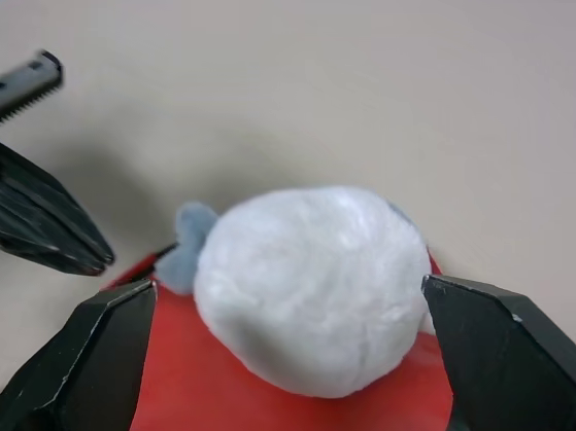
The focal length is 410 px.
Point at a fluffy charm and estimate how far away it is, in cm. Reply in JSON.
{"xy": [303, 278], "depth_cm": 11.8}
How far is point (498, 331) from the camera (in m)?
0.074
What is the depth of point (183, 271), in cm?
15.4
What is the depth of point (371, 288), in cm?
11.9
